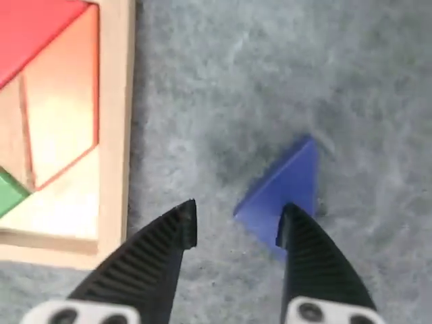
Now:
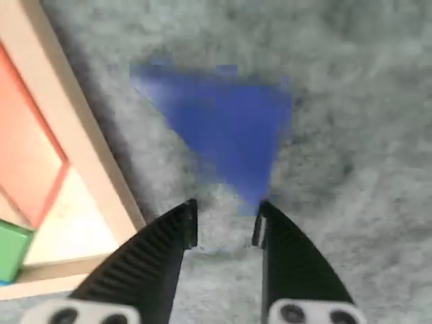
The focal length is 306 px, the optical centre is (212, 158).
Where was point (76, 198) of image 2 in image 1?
[79, 180]
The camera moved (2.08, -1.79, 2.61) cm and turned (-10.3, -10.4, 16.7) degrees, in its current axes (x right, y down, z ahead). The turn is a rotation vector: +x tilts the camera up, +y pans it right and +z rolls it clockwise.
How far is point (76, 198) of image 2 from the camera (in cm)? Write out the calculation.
Same point in image 1: (79, 180)
Lens distortion: small
With the camera's turn undone = (79, 180) rotated by (10.3, 10.4, -16.7) degrees = (144, 153)
Disparity in x = 144 - 76 = 68 px
Pixels from centre = 144 - 212 = -68 px
Depth = (focal length × move right - pixels from centre × move ahead) / disparity = (306 × 2.08 - (-68) × 2.61) / 68 = (636.48 - (-177.48)) / 68 = 813.96 / 68 = 12.0 cm
